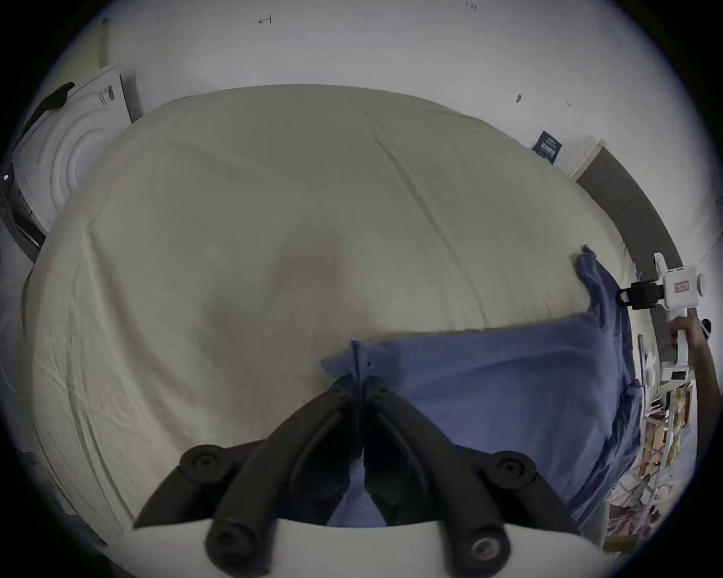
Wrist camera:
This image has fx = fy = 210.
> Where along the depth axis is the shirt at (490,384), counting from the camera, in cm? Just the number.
14.8
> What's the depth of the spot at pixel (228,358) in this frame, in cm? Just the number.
11.3
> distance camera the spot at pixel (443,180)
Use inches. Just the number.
9.3
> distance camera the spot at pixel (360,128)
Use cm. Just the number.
27.0
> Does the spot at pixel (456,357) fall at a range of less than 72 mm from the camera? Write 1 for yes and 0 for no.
0
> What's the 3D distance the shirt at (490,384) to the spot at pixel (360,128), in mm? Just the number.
368
